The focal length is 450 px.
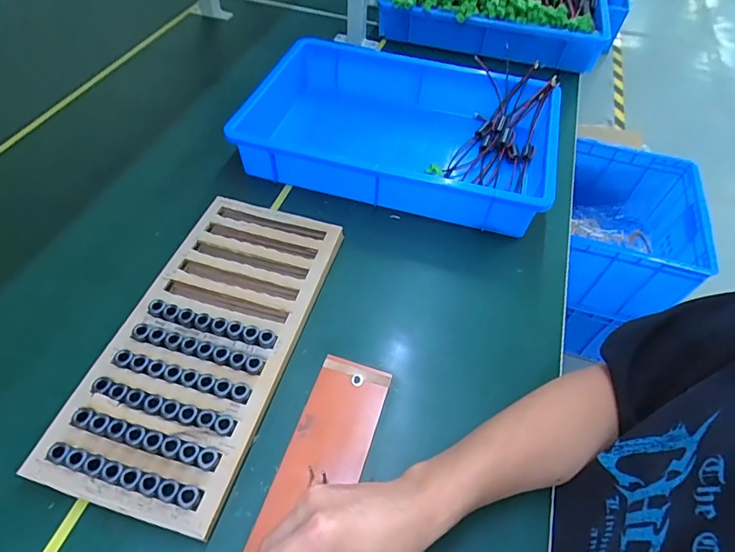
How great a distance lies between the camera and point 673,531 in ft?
0.861

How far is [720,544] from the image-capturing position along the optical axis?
9.07 inches

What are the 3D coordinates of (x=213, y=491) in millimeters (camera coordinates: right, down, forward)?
(-130, 182, 380)

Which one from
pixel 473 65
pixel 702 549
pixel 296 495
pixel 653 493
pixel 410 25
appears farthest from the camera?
pixel 410 25

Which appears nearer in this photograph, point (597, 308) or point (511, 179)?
point (511, 179)

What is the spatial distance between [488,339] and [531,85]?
16.24 inches

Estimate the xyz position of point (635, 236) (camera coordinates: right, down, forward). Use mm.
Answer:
(698, -103, 1172)

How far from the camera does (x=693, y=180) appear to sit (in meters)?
1.123

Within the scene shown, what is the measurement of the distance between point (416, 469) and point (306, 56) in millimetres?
606

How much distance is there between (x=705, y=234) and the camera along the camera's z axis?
1.019 meters

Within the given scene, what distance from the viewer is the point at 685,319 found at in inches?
14.64

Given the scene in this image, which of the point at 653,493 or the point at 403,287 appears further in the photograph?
the point at 403,287

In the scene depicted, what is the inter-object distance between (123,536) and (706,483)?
0.428 metres

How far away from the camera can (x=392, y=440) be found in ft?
1.464

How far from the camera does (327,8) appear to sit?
81.9 cm

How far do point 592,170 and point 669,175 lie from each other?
187 mm

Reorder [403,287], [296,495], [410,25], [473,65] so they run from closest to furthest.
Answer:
[296,495] → [403,287] → [473,65] → [410,25]

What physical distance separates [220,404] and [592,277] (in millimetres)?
921

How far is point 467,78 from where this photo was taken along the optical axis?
0.682 meters

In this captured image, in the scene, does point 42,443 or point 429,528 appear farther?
point 42,443

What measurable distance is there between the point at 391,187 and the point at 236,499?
383mm

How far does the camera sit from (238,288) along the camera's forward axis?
0.505 m

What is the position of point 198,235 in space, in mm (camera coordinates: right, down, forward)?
(-203, -48, 541)
